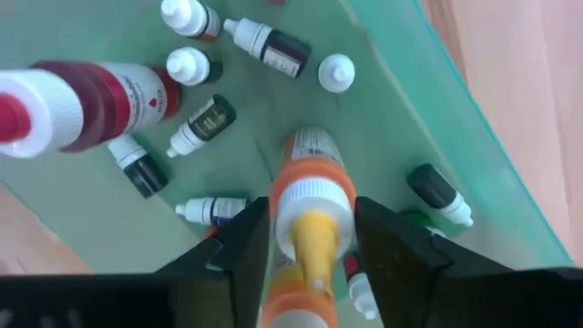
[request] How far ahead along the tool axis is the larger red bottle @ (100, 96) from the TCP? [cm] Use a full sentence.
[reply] The gripper's remaining advance to be level with the larger red bottle @ (100, 96) is 1.9 centimetres.
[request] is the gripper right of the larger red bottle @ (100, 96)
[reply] Yes
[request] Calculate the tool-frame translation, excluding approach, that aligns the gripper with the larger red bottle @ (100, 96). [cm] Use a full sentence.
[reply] The alignment correction needed for the larger red bottle @ (100, 96) in the gripper's own frame is 8.4 centimetres left and 4.0 centimetres up.
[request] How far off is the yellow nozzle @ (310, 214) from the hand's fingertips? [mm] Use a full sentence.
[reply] The separation between the fingertips and the yellow nozzle @ (310, 214) measures 13 millimetres.
